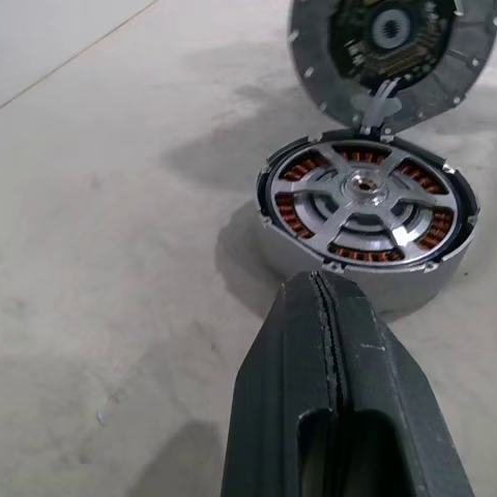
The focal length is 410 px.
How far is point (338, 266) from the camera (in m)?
0.132
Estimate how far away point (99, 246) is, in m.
0.170
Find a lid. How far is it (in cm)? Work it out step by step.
Pixel: (386, 64)
Endpoints: (296, 66), (483, 66)
Size in pixels = 483 − 296 = 187 px
Real size ≈ 7.5 cm
Depth = focal length × real size ÷ size in pixels = 410 × 7.5 ÷ 187 = 16.4 cm
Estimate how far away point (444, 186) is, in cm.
16.0
